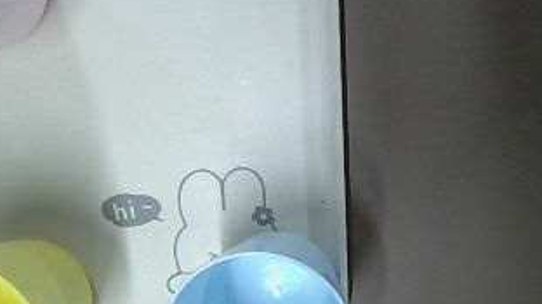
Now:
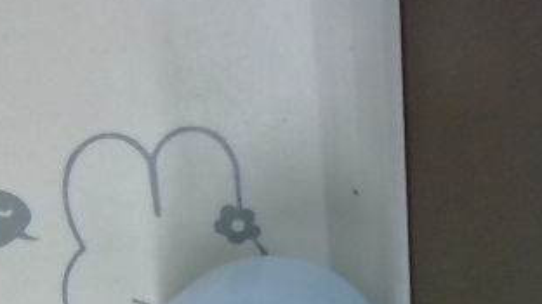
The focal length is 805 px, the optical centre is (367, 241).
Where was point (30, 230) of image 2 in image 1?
[160, 215]
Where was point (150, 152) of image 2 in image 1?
[221, 179]
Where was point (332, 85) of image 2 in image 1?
[311, 149]
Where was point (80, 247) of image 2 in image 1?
[184, 225]
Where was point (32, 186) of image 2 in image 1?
[162, 194]
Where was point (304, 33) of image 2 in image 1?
[299, 124]
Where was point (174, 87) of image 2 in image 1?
[235, 148]
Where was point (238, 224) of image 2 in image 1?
[263, 216]
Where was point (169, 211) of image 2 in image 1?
[229, 208]
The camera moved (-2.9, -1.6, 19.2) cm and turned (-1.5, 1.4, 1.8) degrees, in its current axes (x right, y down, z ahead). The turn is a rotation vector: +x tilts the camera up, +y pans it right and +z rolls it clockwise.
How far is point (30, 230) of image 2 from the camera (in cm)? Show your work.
Same point in image 1: (160, 215)
Lens distortion: small
Corrected for the turn = (160, 215) rotated by (1.5, -1.4, -1.8) degrees = (138, 201)
Shift in x = 138 - 30 = 108 px
Pixels from centre = 138 - 367 = -229 px
Depth = (focal length * move right - pixels from centre * move ahead) / shift = (805 * (-2.9) - (-229) * 19.2) / 108 = (-2334.5 - (-4396.8)) / 108 = 2062.3 / 108 = 19.1 cm
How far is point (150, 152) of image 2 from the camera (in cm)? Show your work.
Same point in image 1: (221, 179)
Lens distortion: small
Corrected for the turn = (221, 179) rotated by (1.5, -1.4, -1.8) degrees = (198, 162)
Shift in x = 198 - 150 = 48 px
Pixels from centre = 198 - 367 = -169 px
Depth = (focal length * move right - pixels from centre * move ahead) / shift = (805 * (-2.9) - (-169) * 19.2) / 48 = (-2334.5 - (-3244.8)) / 48 = 910.3 / 48 = 19.0 cm
